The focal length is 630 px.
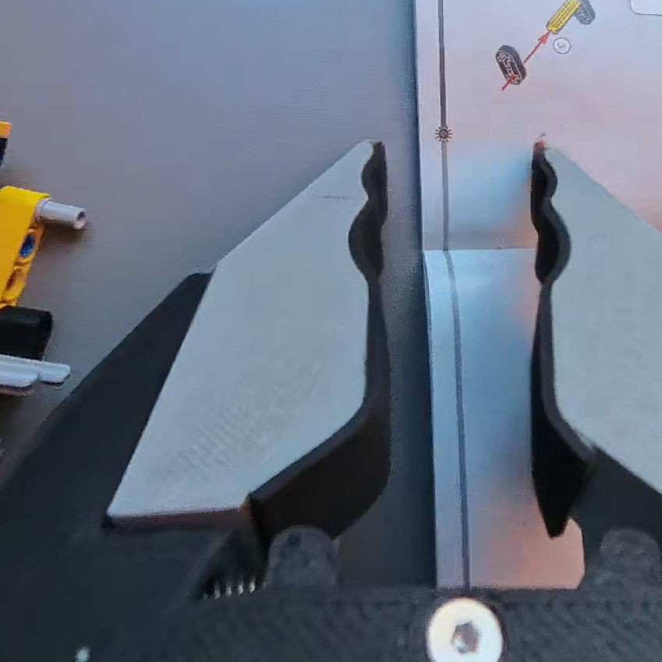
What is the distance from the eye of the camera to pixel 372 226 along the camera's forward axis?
10.9 cm

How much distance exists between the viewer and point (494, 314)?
14.7 cm

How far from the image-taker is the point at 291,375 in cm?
8.3

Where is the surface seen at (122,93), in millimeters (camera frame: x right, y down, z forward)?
(-47, -57, 153)

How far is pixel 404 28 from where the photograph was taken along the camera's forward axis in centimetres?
15.1

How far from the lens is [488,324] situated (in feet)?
0.481

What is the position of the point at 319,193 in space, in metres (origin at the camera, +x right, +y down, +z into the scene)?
(-0.001, -0.025, 0.114)

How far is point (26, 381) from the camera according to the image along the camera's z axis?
0.113m

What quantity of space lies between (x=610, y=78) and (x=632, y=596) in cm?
13.7

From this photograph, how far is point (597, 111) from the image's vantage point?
146 millimetres

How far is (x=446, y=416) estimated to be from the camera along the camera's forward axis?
0.478 feet

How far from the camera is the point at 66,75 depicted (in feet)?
0.505

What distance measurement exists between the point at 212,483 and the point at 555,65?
5.22 inches

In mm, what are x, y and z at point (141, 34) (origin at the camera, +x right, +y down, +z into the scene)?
(-44, -72, 154)
